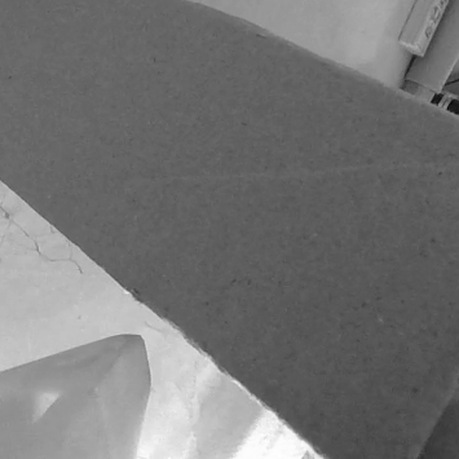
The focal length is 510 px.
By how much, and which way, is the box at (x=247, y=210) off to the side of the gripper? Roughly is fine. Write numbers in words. left by eight millimetres
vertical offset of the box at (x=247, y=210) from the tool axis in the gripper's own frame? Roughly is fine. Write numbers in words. up by twenty-nine millimetres
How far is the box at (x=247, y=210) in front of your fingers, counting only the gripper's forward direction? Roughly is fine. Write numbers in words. five millimetres
